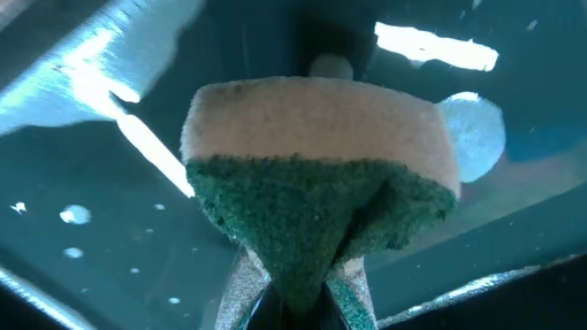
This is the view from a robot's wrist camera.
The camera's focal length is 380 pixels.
Which one's nearer, the point at (127, 119) or the point at (126, 325)? The point at (127, 119).
Judge whether the point at (193, 300) lies more than 0.3 m away from the camera. Reply YES or NO. NO.
the depth at the point at (507, 161)? 0.13 m.
Who's closer to the camera, the point at (406, 132) or the point at (419, 31)? The point at (406, 132).
How far is the point at (233, 109) from me, looking through this camera? 0.07 m.
What is the distance between the point at (507, 161) and the point at (419, 31), measured point to point? 0.06 m.
